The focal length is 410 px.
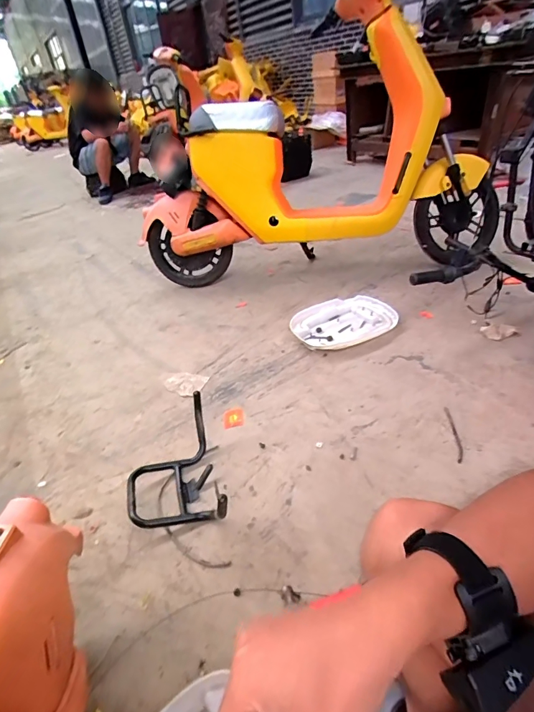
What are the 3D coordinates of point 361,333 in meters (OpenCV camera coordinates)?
(0.312, -0.075, 1.366)

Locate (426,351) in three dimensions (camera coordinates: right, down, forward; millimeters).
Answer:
(487, -12, 1264)

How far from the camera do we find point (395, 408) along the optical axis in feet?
3.557

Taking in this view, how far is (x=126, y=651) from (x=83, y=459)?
1.635 feet

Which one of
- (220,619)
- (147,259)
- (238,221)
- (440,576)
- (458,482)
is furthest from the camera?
(147,259)

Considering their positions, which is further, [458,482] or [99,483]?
[99,483]

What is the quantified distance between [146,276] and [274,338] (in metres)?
0.874

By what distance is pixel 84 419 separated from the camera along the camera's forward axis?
1.220 meters

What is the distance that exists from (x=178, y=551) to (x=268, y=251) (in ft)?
5.004

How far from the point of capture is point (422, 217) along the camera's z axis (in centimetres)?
166.2

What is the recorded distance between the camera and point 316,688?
0.719 feet

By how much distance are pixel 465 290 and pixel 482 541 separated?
135.4 cm

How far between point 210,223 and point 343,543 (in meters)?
1.314

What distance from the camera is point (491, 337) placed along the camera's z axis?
1.277m

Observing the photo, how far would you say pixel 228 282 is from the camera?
5.985 ft

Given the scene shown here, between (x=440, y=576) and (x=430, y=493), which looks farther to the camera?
(x=430, y=493)

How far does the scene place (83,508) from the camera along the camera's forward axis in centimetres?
96.3

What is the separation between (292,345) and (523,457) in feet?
2.319

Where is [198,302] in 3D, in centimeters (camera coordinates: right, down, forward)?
(-28.6, -22.1, 171.4)

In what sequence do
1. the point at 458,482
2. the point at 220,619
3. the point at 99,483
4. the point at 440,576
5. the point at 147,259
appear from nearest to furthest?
the point at 440,576 < the point at 220,619 < the point at 458,482 < the point at 99,483 < the point at 147,259

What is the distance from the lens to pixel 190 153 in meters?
1.500

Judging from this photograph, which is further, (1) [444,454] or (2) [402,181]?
(2) [402,181]

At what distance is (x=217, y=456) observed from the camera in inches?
40.34
